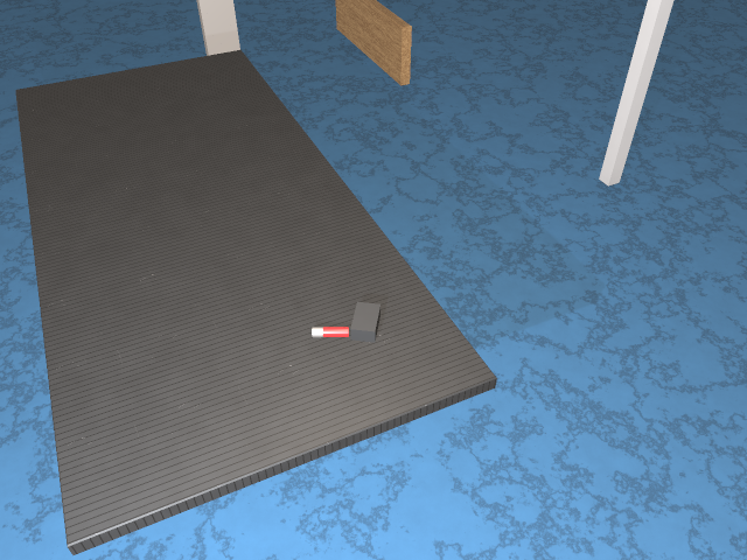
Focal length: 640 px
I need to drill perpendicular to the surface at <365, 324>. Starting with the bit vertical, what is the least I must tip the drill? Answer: 2 deg.
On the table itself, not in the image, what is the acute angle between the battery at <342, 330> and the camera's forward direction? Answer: 90 deg.
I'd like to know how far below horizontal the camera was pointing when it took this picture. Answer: 42 deg.
